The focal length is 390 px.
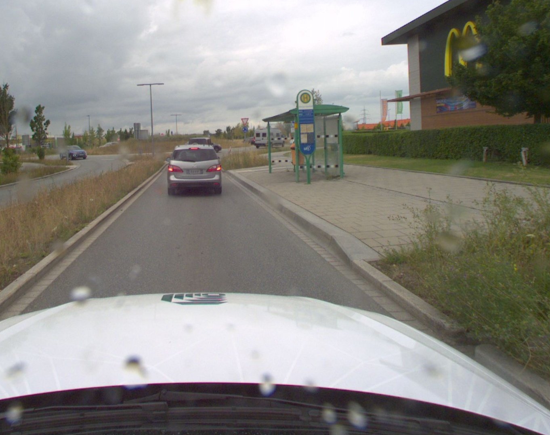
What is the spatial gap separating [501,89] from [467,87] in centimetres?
151

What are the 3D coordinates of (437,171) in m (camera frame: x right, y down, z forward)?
(5.09, -1.60, 14.18)

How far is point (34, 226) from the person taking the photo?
590 cm

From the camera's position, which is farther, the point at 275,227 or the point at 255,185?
the point at 255,185

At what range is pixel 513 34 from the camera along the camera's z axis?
15.1 m

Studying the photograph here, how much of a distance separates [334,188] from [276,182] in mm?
2902

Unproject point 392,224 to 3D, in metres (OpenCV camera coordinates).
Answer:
(1.74, 0.06, 6.81)

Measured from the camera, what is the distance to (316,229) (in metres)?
6.91

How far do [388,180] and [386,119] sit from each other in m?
69.7

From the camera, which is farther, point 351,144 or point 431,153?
point 351,144

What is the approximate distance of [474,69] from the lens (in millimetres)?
15560

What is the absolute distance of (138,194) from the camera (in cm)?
1216

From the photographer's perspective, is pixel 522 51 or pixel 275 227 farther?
pixel 522 51

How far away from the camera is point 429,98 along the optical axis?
30.9 metres

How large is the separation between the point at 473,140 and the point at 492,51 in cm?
434

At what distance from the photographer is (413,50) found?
3188cm

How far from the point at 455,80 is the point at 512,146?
295cm

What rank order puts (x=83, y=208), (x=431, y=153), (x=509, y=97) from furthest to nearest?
(x=431, y=153) → (x=509, y=97) → (x=83, y=208)

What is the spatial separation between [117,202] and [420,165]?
1174cm

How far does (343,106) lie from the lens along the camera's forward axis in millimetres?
13278

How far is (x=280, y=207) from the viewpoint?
369 inches

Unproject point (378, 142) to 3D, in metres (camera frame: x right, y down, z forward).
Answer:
(6.05, -4.64, 25.44)

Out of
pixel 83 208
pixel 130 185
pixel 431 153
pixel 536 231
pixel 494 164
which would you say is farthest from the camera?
pixel 431 153
